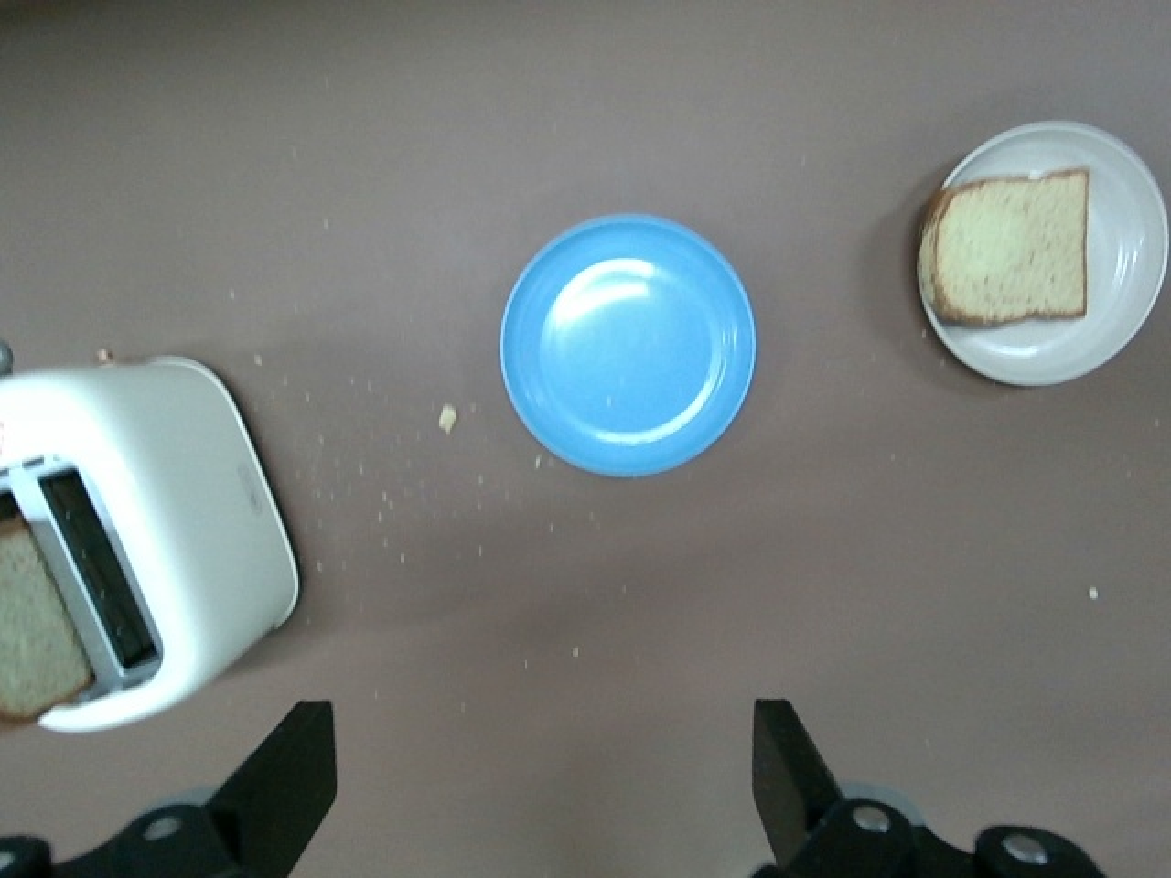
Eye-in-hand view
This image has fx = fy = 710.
<question>Let's figure out how wide the blue plate at 628,333 is. I need it in cm.</question>
<answer>The blue plate at 628,333 measures 19.9cm across.</answer>
<question>Which is nearer in depth, the white toaster at 132,474 or the toast slice at 1001,246?</question>
<answer>Of the white toaster at 132,474 and the toast slice at 1001,246, the one in front from the camera's view is the white toaster.</answer>
